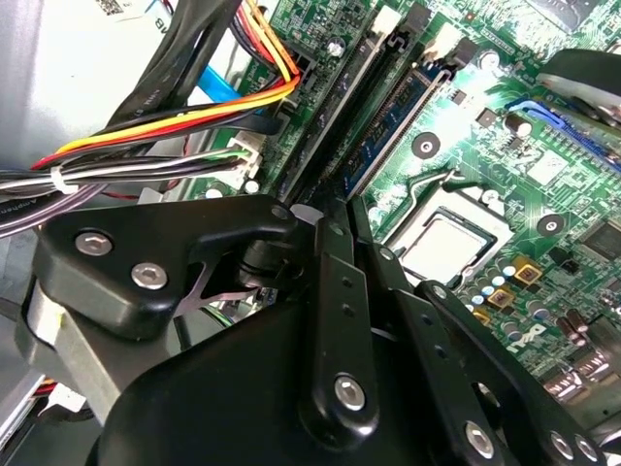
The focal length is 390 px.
Find the real distance, not the image one, between point (x=116, y=331) and the module @ (x=392, y=121).
I'd say 4.7 in.

Depth ordering question: the module @ (x=392, y=121) in front of point (x=193, y=140) relative to the camera? True or false?
true

I'd like the distance from the camera to point (x=386, y=259).
Looks like 5.1 in.

Determine whether point (x=219, y=99) is positioned at a distance of less than 2.3 in from the camera. True or false?
false

